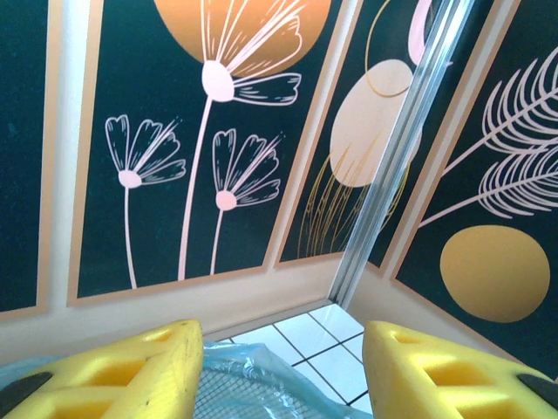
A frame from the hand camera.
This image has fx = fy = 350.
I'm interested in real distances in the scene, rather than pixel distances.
The distance separating the point at (500,34) and the point at (135,356) is roughly 75 cm.
Of the two, the point at (325,248) and the point at (257,195), the one nearest the camera is the point at (257,195).
Seen from the camera, of the point at (512,348) and the point at (135,356) the further one is the point at (512,348).
Ranking the point at (500,34) and the point at (74,216) by depth, the farther comes out as the point at (500,34).
The range from the camera to the point at (447,28) is 64 cm.
